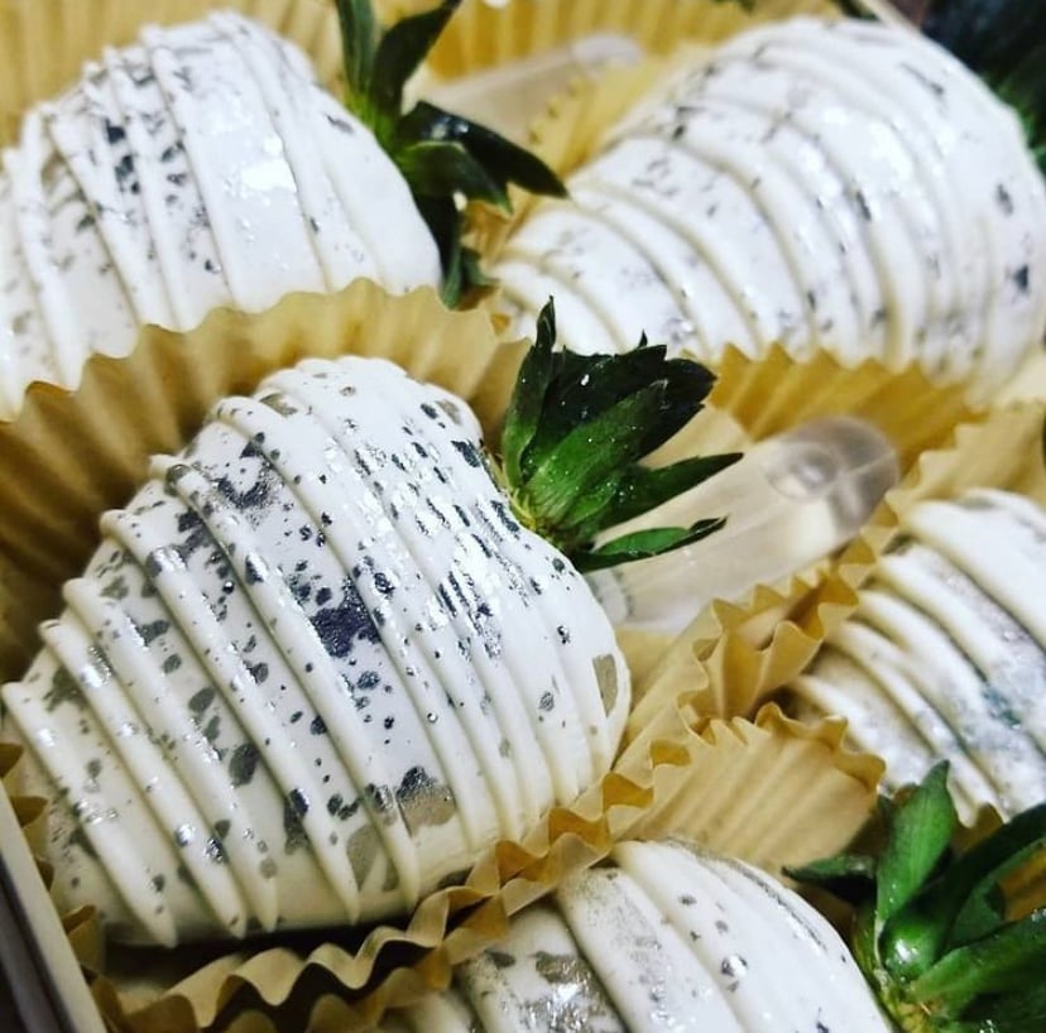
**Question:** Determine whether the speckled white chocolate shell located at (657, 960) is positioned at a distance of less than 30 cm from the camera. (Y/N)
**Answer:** Y.

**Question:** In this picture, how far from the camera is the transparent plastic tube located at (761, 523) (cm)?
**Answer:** 19.8 cm.

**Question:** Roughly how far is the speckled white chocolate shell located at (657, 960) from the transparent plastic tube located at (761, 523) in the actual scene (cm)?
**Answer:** 5.6 cm.

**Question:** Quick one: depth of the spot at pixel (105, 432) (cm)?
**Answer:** 17.0 cm.

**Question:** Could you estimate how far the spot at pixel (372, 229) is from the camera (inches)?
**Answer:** 7.3 in.

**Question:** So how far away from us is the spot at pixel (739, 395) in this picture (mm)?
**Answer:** 204 mm.

